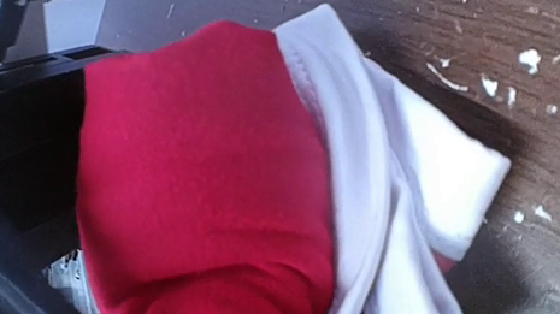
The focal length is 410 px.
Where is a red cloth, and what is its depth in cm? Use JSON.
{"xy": [204, 205], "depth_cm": 7.3}
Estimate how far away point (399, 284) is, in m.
0.069
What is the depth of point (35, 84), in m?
0.094
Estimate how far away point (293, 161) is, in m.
0.079
